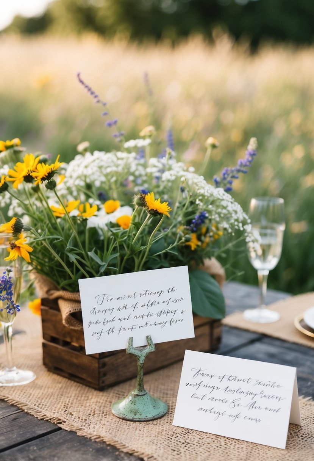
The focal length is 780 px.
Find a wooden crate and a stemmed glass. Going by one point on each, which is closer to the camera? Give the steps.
Wooden crate: at (111, 362), depth: about 97.6 cm
Stemmed glass: at (264, 249), depth: about 117.5 cm
Compare the depths: 97.6 < 117.5
Closer to the camera: wooden crate
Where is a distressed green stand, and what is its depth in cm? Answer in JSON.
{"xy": [139, 395], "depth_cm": 91.0}
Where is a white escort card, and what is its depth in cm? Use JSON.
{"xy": [237, 398], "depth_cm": 87.6}
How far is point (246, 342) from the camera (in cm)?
114.9
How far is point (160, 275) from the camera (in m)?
0.90
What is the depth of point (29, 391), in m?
0.96
